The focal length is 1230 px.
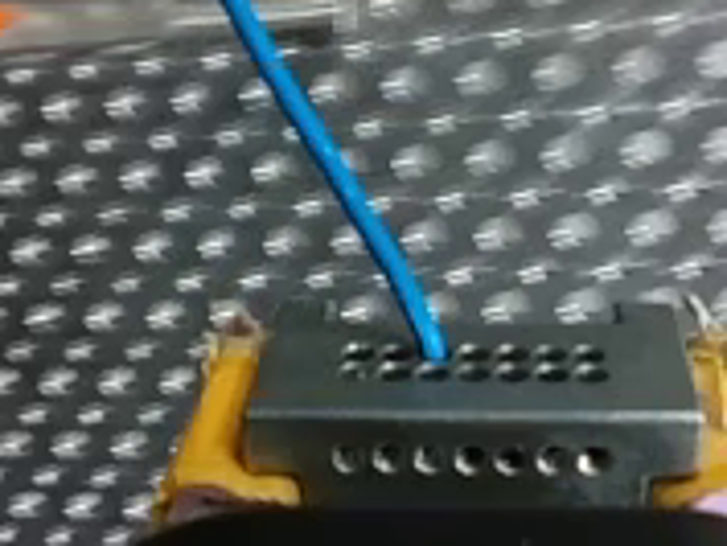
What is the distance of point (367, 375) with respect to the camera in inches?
4.73

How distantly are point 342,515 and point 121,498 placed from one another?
0.306 meters

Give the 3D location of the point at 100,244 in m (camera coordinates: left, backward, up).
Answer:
(0.075, -0.360, 0.008)

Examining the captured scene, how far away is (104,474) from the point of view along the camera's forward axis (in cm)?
38.1

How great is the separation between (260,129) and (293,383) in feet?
0.725

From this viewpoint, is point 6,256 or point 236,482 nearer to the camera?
point 236,482

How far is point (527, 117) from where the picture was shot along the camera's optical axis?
30.8 centimetres

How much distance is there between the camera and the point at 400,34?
1.029 ft

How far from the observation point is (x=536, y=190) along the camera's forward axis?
31.2 centimetres

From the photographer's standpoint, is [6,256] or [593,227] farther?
[6,256]

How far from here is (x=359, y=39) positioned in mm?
318

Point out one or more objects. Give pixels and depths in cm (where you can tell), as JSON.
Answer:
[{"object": "black connector", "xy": [466, 404], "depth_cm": 11.4}, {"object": "blue cable", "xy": [269, 75]}]

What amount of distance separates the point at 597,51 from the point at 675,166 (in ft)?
0.112

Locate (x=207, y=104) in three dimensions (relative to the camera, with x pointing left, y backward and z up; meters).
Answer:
(0.042, -0.337, 0.045)

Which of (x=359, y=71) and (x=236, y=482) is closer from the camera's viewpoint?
(x=236, y=482)

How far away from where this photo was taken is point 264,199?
33.8cm

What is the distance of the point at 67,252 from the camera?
0.364 metres

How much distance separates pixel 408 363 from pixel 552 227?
19.7cm
